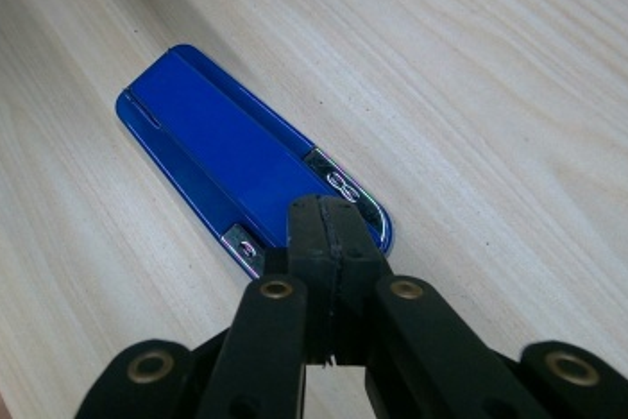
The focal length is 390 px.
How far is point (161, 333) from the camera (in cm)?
16.1
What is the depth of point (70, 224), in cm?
17.7
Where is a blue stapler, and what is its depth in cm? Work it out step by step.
Pixel: (240, 163)
Edge pixels: (205, 222), (296, 131)
Size in pixels = sqrt((296 - 205)**2 + (222 - 131)**2) = 129 px
Real size ~ 5.3 cm
Distance = focal length * real size / size in pixels = 390 * 5.3 / 129 = 16.0 cm
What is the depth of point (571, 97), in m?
0.165
